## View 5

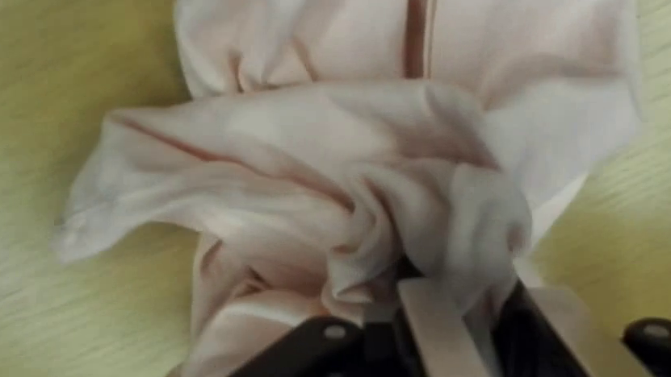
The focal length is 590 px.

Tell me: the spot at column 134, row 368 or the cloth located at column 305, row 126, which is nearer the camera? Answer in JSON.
{"estimate": "cloth located at column 305, row 126"}
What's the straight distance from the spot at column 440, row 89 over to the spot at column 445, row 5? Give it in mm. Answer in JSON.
{"estimate_mm": 28}
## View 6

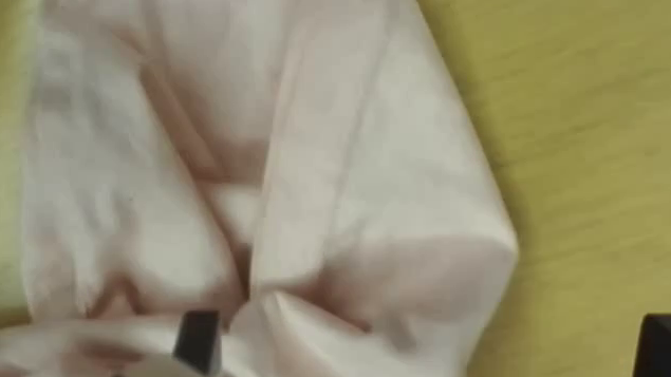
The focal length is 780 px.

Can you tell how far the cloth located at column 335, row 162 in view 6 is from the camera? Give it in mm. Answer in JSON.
{"estimate_mm": 203}
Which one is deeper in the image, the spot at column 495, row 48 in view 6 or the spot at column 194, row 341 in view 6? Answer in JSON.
{"estimate": "spot at column 495, row 48 in view 6"}
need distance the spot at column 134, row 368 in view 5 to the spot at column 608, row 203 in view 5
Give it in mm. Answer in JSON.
{"estimate_mm": 191}
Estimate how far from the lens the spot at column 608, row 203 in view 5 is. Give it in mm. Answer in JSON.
{"estimate_mm": 216}
